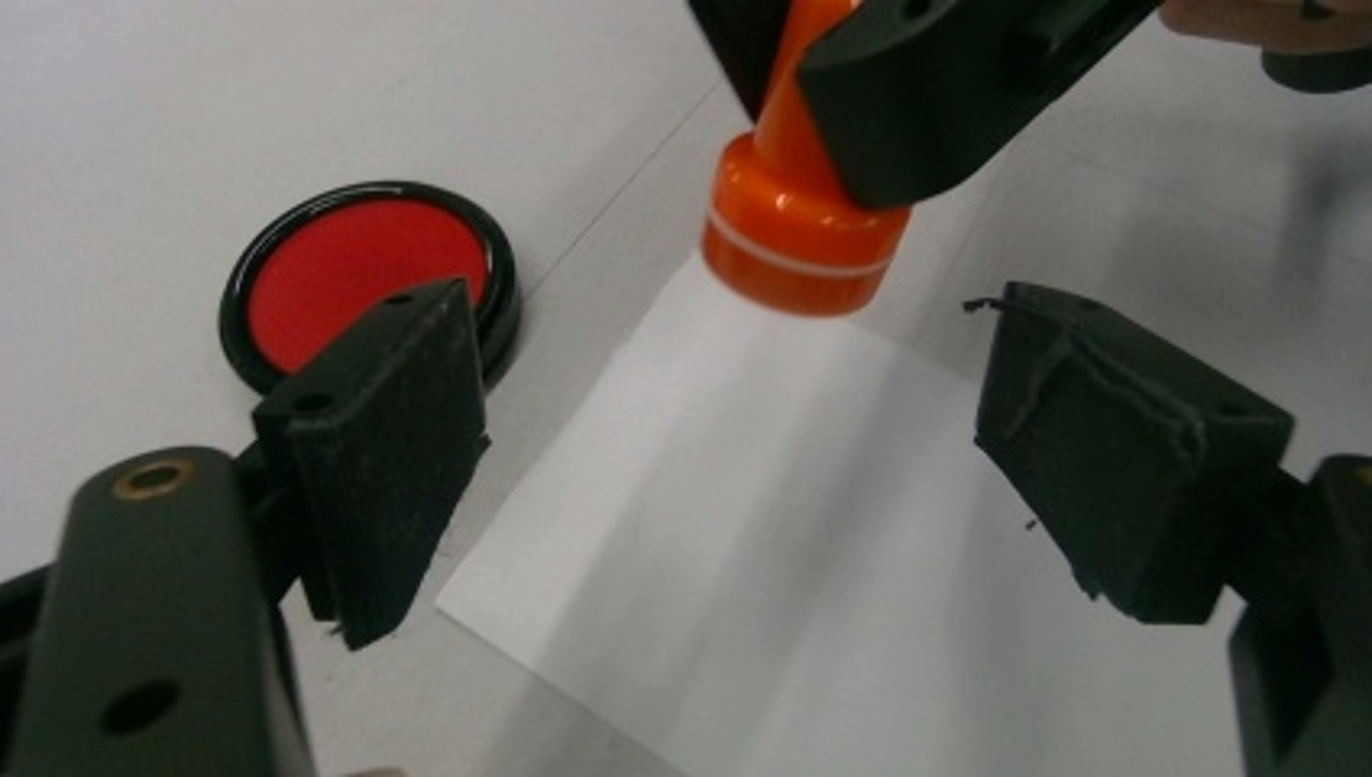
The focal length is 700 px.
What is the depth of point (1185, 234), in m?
0.197
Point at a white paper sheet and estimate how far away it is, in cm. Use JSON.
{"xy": [758, 568], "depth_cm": 14.6}
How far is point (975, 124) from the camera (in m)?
0.073
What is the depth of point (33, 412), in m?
0.161
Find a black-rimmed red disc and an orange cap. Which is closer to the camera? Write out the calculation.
Black-rimmed red disc: at (386, 234), depth ~ 17.5 cm
Orange cap: at (797, 247), depth ~ 8.4 cm
Compare the depths: 8.4 < 17.5
Answer: orange cap
